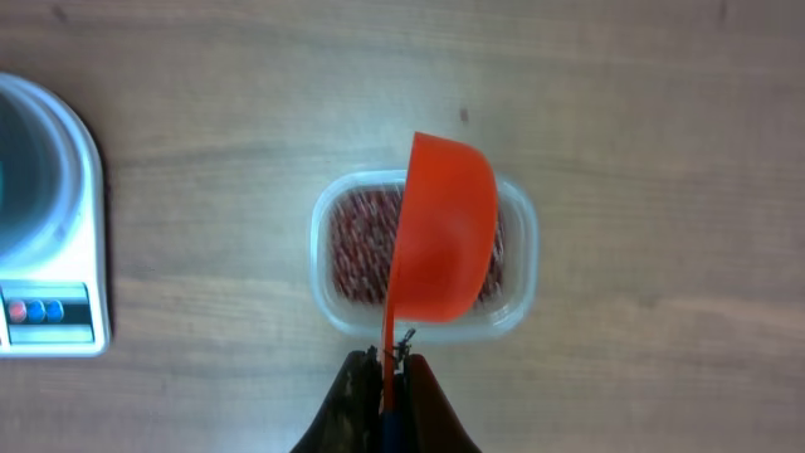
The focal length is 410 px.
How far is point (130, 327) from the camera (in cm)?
34.8
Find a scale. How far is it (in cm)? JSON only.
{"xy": [54, 315], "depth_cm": 32.7}
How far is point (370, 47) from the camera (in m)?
0.340
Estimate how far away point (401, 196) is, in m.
0.314
